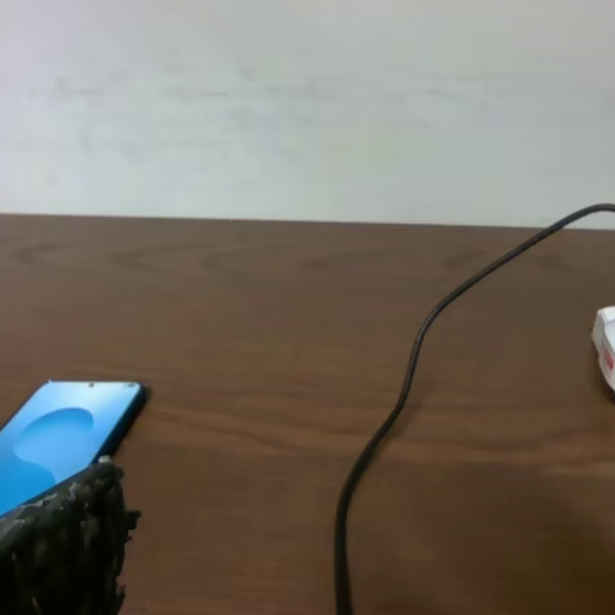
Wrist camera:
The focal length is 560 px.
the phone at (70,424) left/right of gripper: Left
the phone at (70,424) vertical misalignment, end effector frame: Down: 138 millimeters
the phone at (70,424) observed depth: 342 millimeters
